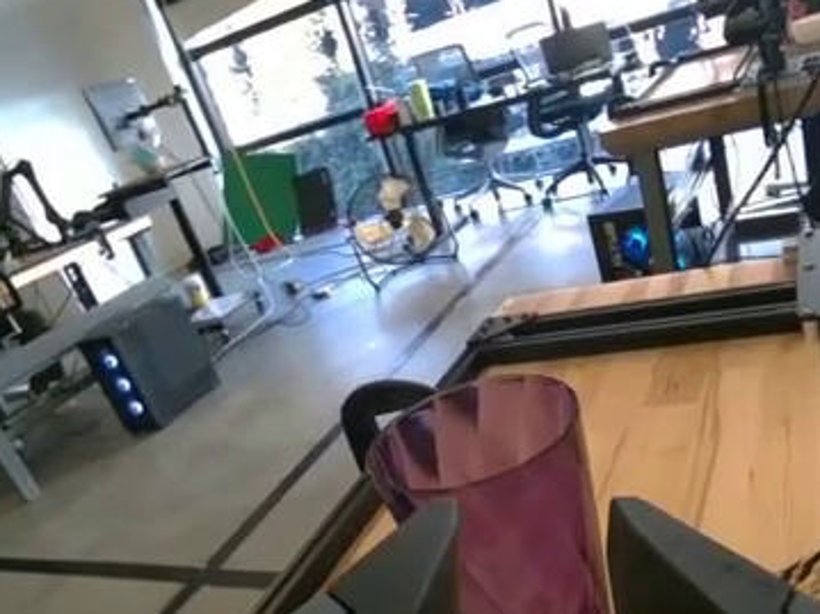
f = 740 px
> Up or down, in the image from the gripper's camera, to point the fingers at the cup at (508, 551)?
down
> What forward advance puts the fingertips level with the cup at (508, 551)? No need to be exact.
around 151 millimeters
